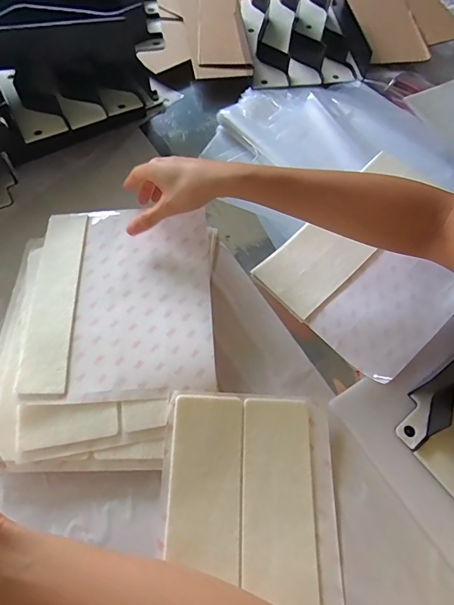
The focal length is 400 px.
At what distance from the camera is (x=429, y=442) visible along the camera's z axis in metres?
0.393

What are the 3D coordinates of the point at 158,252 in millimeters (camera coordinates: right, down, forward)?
(-79, -59, 454)

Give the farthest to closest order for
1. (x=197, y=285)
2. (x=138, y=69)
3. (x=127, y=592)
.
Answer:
(x=138, y=69) → (x=197, y=285) → (x=127, y=592)

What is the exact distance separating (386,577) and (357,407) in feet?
0.454

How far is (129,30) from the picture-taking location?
0.499 meters

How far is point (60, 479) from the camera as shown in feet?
1.250

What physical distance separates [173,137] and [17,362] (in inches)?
15.80

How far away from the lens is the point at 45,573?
294 mm

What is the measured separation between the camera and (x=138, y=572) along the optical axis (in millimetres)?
307

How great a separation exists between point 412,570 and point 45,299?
421 mm

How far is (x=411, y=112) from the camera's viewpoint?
2.039 ft

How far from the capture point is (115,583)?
0.980 ft

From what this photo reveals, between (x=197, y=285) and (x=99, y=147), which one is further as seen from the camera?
(x=99, y=147)

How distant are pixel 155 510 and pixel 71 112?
51.3cm

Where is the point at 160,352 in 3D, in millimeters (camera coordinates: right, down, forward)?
(-66, 49, 399)

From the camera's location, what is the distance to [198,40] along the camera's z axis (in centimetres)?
68.0

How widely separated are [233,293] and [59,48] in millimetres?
409

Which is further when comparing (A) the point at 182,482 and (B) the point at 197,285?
(B) the point at 197,285

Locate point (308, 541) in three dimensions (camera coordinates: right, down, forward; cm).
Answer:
(7.0, 20.5, 35.8)

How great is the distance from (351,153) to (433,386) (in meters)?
0.331

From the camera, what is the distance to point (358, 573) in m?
0.350

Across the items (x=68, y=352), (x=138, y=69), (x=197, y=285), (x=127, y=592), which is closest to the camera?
(x=127, y=592)

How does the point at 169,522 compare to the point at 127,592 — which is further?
the point at 169,522
